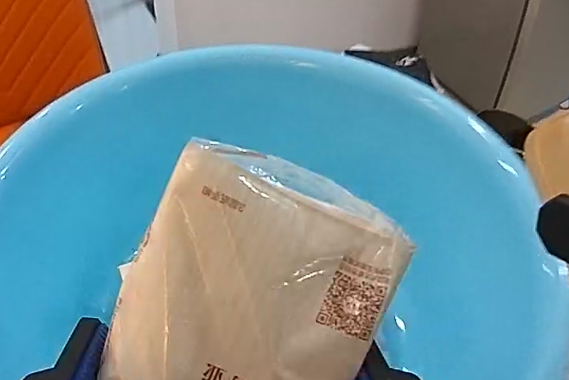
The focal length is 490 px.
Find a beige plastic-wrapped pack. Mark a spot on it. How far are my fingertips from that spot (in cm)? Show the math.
Where the fingertips would meet: at (219, 329), depth ≈ 13.1 cm
Beige plastic-wrapped pack: at (260, 348), depth ≈ 9.9 cm
Forward = object depth - fingertip depth = 9.9 - 13.1 = -3.2 cm
Right of the fingertips ≈ 0.9 cm
Down from the fingertips ≈ -0.4 cm
Distance = √(forward² + right² + down²) = √((-3.2)² + 0.9² + (-0.4)²) = 3.3 cm
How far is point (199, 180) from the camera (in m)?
0.103
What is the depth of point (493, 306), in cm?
22.2
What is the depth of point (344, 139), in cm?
31.1
